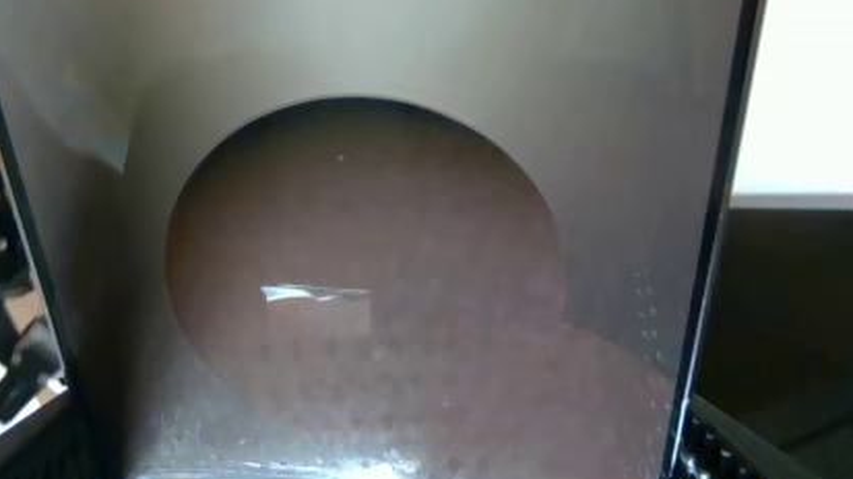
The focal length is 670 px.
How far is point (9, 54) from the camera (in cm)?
7.0
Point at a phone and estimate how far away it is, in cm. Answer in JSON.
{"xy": [362, 36], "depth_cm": 6.9}
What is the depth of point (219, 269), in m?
0.079
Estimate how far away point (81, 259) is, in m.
0.079
